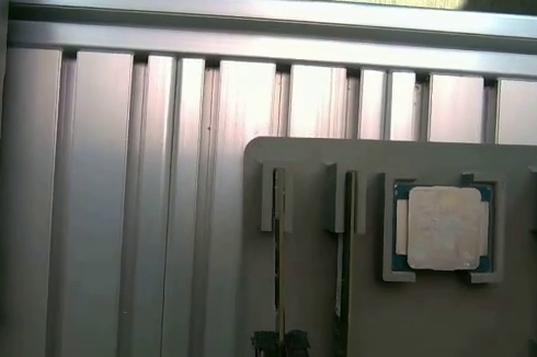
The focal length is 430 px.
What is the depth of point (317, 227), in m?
0.236
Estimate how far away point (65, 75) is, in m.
0.240
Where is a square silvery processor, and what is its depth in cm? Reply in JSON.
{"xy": [447, 217], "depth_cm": 22.4}
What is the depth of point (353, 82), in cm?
24.5
